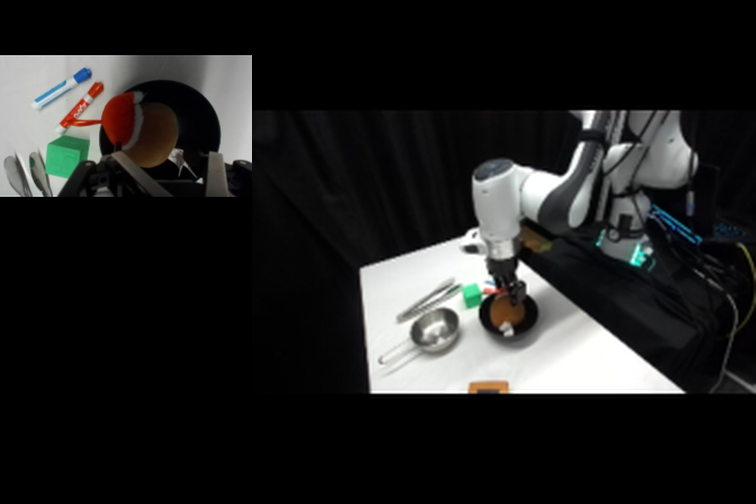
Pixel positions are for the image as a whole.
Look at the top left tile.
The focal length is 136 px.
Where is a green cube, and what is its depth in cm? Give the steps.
Pixel: (68, 154)
Edges: (62, 177), (70, 136)
Size in pixels = sqrt((70 - 62)**2 + (177 - 136)**2) = 42 px
Physical size ~ 7.4 cm
Depth = focal length * physical size / size in pixels = 136 * 7.4 / 42 = 24.0 cm
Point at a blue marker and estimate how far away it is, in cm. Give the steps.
Pixel: (62, 89)
Edges: (33, 108), (90, 70)
Size in pixels = sqrt((90 - 33)**2 + (108 - 70)**2) = 69 px
Physical size ~ 12.5 cm
Depth = focal length * physical size / size in pixels = 136 * 12.5 / 69 = 24.6 cm
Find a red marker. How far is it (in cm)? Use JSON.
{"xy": [83, 106], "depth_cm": 24.4}
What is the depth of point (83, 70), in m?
0.23
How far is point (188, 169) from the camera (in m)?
0.23
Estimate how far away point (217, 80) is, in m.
0.24
